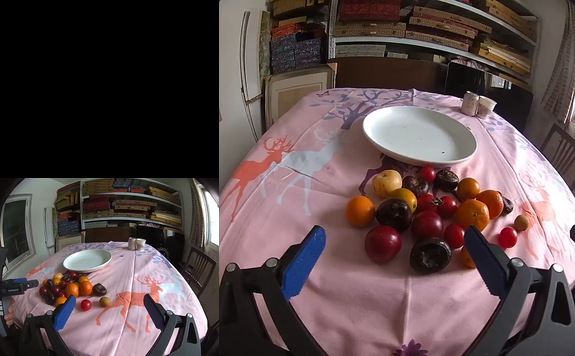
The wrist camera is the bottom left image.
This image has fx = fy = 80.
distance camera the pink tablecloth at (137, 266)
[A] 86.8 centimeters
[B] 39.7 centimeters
[B] 39.7 centimeters
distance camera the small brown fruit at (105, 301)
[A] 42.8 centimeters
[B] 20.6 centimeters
[B] 20.6 centimeters
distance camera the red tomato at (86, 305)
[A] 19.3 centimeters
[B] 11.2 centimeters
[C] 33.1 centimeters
[A] 19.3 centimeters
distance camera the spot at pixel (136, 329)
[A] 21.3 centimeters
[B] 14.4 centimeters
[B] 14.4 centimeters
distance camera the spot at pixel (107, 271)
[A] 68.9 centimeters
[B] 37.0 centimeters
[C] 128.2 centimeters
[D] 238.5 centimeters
[B] 37.0 centimeters
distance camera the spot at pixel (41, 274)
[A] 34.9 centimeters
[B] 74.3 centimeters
[A] 34.9 centimeters
